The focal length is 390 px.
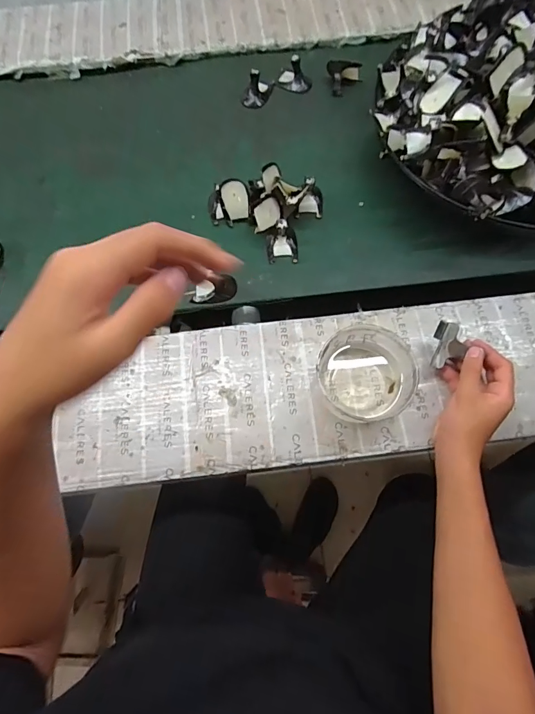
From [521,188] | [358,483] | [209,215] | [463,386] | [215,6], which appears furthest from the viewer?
[358,483]

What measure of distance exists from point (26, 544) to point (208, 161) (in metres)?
0.657

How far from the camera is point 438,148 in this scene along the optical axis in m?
0.550

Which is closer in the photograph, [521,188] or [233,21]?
[521,188]

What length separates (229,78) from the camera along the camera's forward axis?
0.765 m

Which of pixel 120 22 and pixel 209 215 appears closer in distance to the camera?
pixel 209 215

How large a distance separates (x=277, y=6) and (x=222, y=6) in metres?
0.118

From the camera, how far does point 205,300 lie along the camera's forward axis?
58.2 cm

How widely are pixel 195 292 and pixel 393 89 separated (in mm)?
460

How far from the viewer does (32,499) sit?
0.266 meters

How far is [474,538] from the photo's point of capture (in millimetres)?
392

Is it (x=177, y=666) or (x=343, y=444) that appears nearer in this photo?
(x=177, y=666)

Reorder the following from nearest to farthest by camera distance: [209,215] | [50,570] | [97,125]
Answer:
1. [50,570]
2. [209,215]
3. [97,125]

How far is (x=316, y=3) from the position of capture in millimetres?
815

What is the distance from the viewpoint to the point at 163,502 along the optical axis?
2.600 feet

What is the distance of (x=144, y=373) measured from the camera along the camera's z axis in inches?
21.05

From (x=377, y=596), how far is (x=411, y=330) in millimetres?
450

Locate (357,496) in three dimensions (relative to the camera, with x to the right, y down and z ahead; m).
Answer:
(0.293, 0.452, 1.269)

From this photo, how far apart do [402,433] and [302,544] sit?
807 mm

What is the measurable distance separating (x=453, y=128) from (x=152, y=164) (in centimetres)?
50.0

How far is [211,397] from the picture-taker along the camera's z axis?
1.703 feet

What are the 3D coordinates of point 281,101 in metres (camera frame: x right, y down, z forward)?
(0.026, -0.490, 0.750)

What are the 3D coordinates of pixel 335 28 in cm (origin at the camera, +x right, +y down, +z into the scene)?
(14.0, -66.9, 79.8)
